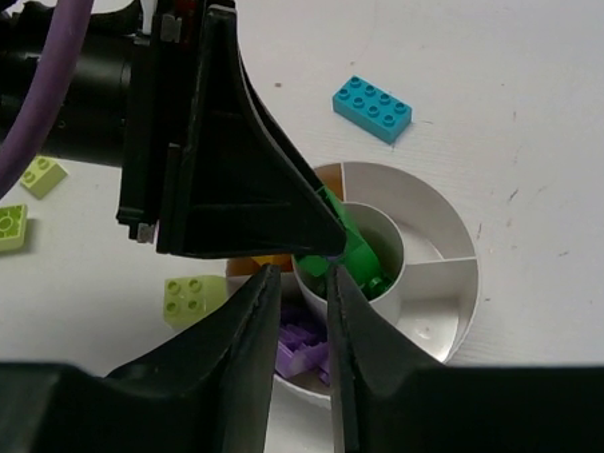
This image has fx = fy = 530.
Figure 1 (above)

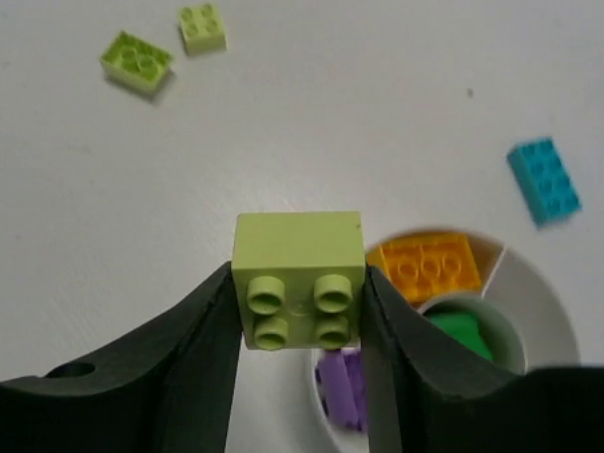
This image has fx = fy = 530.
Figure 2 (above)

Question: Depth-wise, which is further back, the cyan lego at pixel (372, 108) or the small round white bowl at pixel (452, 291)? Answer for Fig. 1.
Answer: the cyan lego

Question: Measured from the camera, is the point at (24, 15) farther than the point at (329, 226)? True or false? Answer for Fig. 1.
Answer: false

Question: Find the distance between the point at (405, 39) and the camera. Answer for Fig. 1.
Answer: 49.8 centimeters

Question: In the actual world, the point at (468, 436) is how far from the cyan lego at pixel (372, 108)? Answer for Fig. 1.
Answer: 42.6 centimeters

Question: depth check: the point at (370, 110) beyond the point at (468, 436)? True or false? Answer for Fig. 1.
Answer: true

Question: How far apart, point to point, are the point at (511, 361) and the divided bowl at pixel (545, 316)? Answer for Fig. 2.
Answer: 5.4 centimeters

